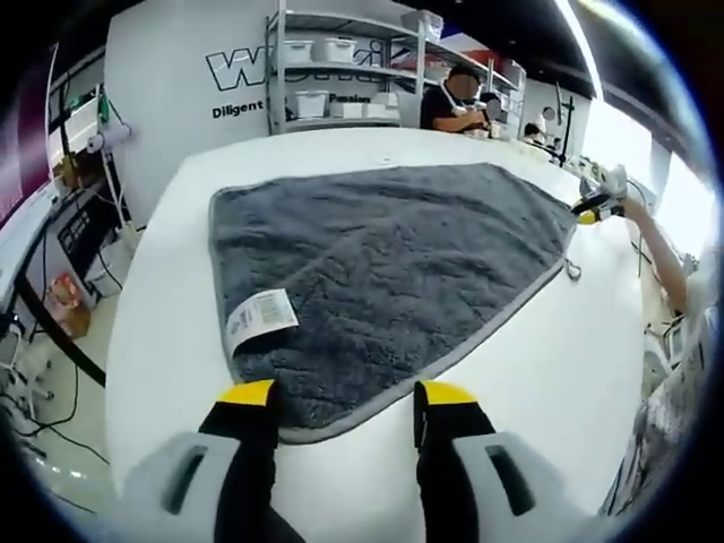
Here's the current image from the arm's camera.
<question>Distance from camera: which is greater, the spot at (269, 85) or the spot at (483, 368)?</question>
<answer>The spot at (269, 85).</answer>
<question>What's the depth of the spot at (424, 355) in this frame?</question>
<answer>Approximately 13.6 cm.</answer>
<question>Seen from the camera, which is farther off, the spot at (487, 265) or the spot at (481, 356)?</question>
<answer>The spot at (487, 265).</answer>
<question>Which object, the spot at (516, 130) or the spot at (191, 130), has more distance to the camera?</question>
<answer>The spot at (516, 130).</answer>
